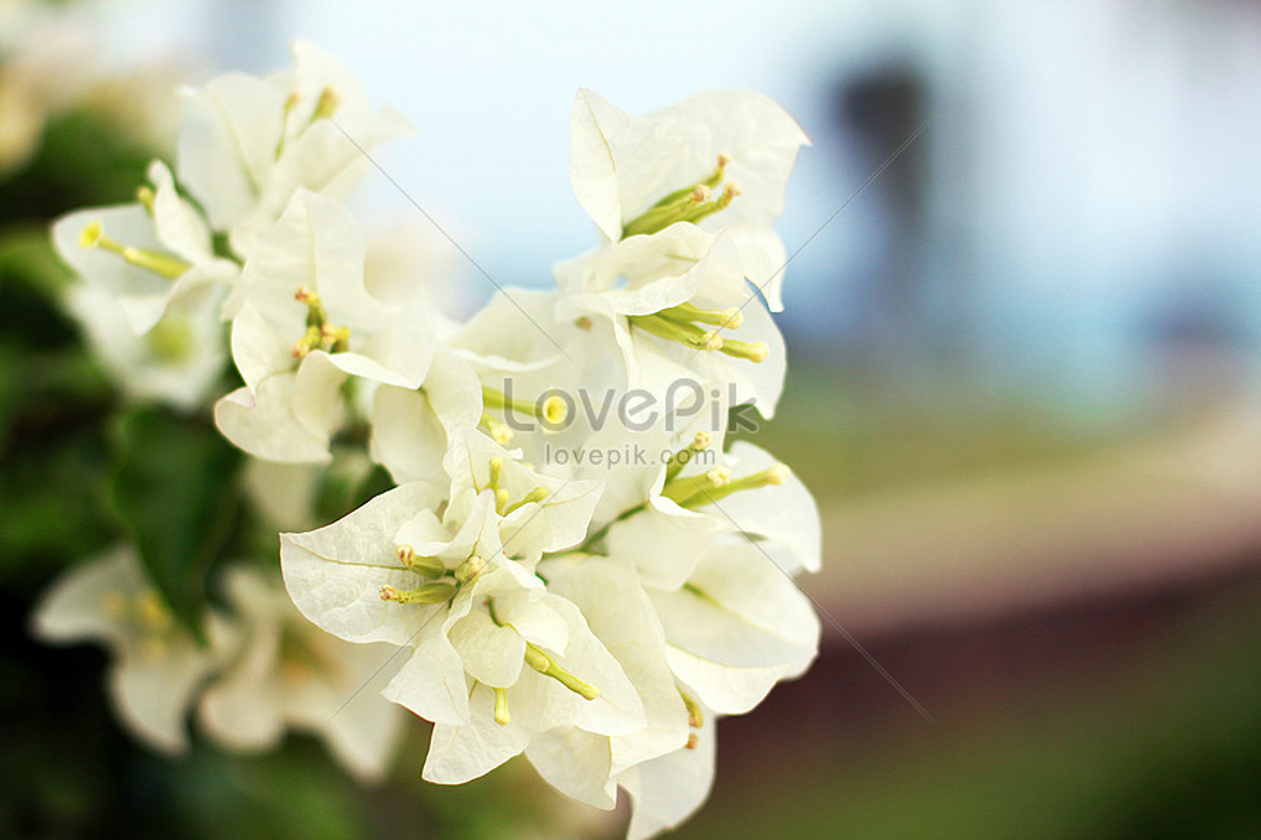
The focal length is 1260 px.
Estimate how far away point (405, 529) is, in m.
0.187
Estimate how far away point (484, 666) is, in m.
0.190
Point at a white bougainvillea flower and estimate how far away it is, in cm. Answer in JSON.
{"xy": [459, 628], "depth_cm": 19.6}
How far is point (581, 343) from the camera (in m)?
0.210
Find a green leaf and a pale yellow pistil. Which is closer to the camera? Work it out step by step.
Green leaf: at (176, 502), depth ≈ 23.1 cm
Pale yellow pistil: at (720, 485), depth ≈ 20.9 cm
Compare the depths: 20.9 < 23.1
Answer: pale yellow pistil
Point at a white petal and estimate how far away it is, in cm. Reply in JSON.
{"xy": [628, 650], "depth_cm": 19.7}
